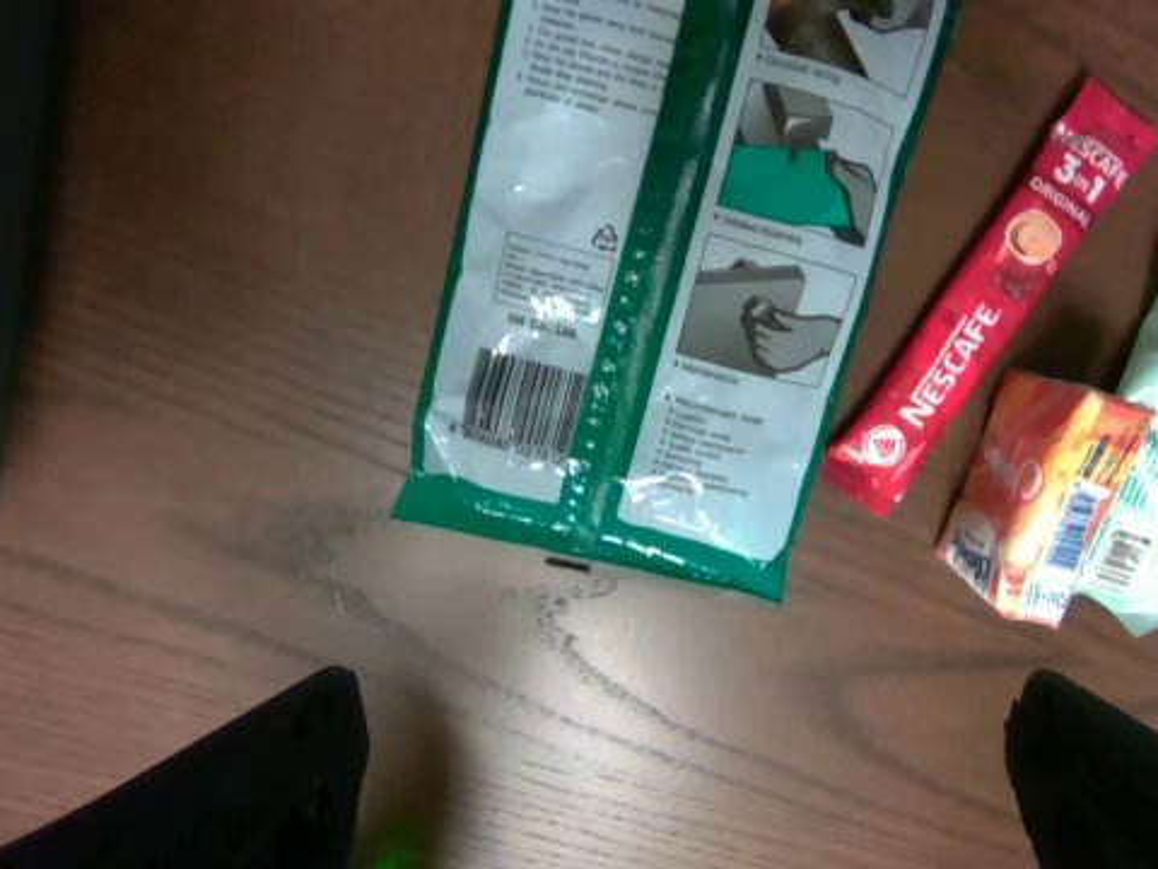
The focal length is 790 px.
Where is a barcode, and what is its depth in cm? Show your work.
Location: (522, 389)
Edge pixels: (469, 392), (577, 420)
Apparent span = √((577 - 469)² + (420 - 392)²) = 112 px
Actual span ≈ 3.6 cm
Depth = focal length × actual span / apparent span = 790 × 3.6 / 112 = 25.4 cm
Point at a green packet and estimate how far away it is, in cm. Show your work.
Location: (700, 131)
Edge pixels: (462, 213), (863, 300)
Apparent span = √((863 - 462)² + (300 - 213)²) = 410 px
Actual span ≈ 13.0 cm
Depth = focal length × actual span / apparent span = 790 × 13.0 / 410 = 25.0 cm
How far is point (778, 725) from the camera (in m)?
0.31
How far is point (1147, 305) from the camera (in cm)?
27.5
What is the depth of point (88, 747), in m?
0.29
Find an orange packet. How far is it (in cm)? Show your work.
Location: (1065, 435)
Edge pixels: (996, 608), (1082, 388)
Apparent span = √((1082 - 996)² + (608 - 388)²) = 236 px
Actual span ≈ 7.2 cm
Depth = focal length × actual span / apparent span = 790 × 7.2 / 236 = 24.1 cm
